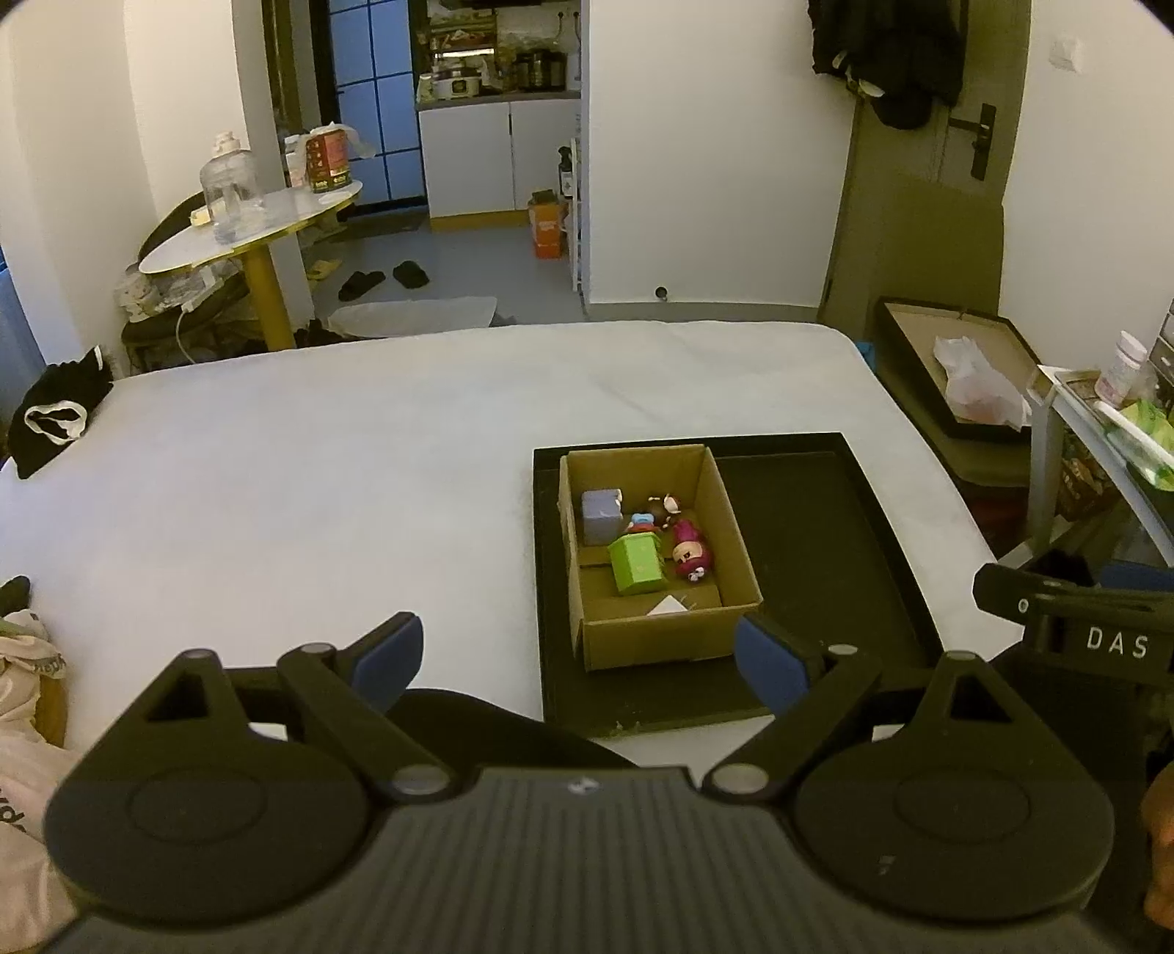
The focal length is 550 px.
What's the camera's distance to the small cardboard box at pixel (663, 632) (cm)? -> 43.5 centimetres
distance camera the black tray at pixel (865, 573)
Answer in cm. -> 55.8 centimetres
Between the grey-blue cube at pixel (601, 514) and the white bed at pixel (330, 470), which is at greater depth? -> the white bed
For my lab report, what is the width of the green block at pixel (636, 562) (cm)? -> 4.9 centimetres
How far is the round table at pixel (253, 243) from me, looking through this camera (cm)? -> 79.1 centimetres
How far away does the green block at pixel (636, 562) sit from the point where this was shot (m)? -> 0.517 metres
